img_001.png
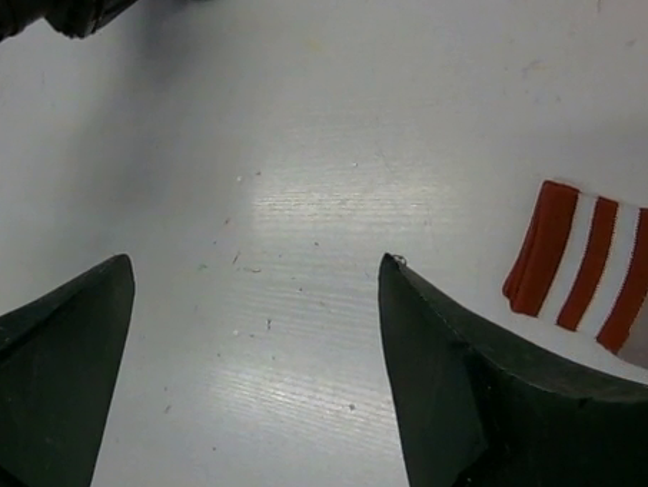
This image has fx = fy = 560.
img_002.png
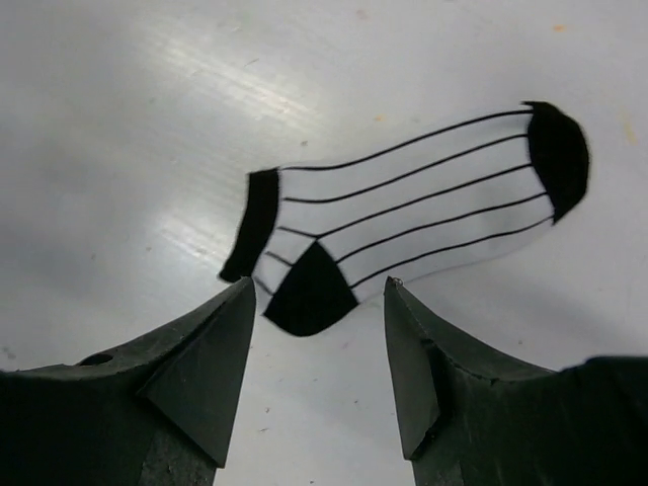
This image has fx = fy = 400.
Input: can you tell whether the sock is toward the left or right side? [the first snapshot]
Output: Right
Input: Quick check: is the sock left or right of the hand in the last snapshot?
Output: Right
